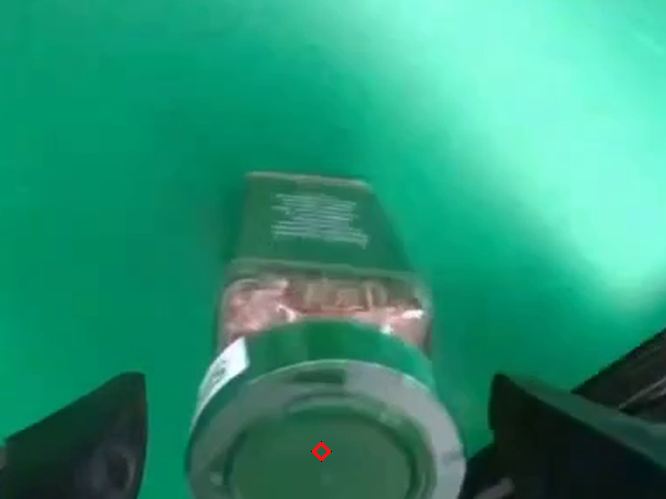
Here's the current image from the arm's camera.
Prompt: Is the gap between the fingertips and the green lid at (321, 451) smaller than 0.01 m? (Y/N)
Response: N.

